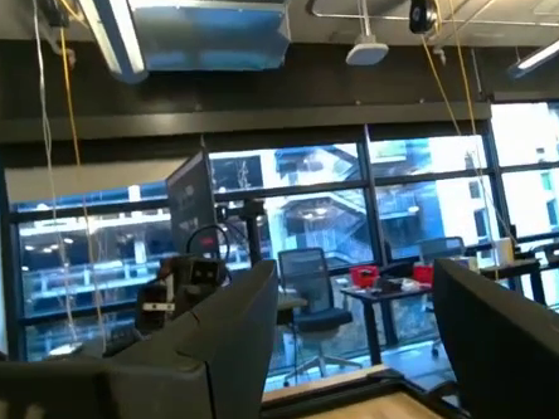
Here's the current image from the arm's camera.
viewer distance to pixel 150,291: 59 cm
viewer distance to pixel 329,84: 414 cm
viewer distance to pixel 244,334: 8 cm
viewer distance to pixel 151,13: 300 cm
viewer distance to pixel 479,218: 437 cm
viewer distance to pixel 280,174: 407 cm
